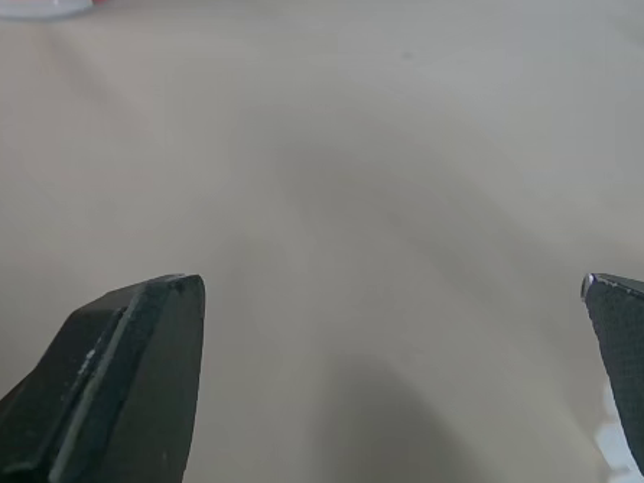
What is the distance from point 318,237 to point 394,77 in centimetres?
8.1

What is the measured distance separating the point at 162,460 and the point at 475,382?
76mm

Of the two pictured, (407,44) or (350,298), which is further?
(407,44)

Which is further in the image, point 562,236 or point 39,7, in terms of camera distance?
point 39,7

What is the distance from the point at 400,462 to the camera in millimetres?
114

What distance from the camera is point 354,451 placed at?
0.115 meters

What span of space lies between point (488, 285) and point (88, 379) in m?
0.104

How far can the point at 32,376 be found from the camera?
6.3 centimetres

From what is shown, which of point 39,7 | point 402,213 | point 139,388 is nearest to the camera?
point 139,388

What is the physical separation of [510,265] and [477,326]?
0.022 meters

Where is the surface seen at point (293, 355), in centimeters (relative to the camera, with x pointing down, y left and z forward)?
(2.5, 0.6, 12.8)

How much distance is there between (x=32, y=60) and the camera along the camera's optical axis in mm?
204

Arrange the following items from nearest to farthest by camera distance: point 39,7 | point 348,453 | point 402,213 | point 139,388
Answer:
1. point 139,388
2. point 348,453
3. point 402,213
4. point 39,7

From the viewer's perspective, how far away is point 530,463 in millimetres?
114

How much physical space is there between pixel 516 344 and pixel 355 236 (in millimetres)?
49

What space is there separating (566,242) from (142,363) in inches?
4.83

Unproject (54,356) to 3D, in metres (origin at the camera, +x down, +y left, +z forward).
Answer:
(0.013, 0.031, 0.066)

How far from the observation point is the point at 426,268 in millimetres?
145

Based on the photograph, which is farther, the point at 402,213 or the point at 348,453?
the point at 402,213

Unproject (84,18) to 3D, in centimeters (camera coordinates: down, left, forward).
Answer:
(-8.7, 9.2, 22.1)

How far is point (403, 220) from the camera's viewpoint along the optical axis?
156 mm

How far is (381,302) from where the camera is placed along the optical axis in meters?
0.138

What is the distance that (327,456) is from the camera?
0.114 m
